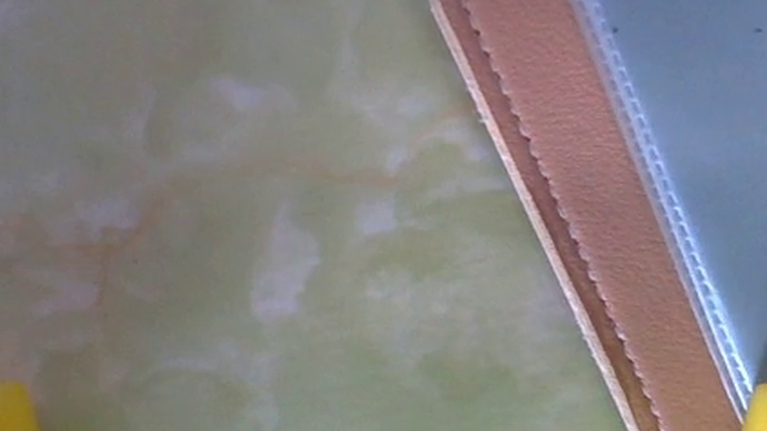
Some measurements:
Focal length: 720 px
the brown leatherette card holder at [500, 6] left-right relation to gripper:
right
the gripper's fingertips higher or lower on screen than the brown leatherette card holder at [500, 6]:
lower
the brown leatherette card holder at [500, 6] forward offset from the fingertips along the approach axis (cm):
2.5
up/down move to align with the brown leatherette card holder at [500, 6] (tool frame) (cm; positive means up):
4.2
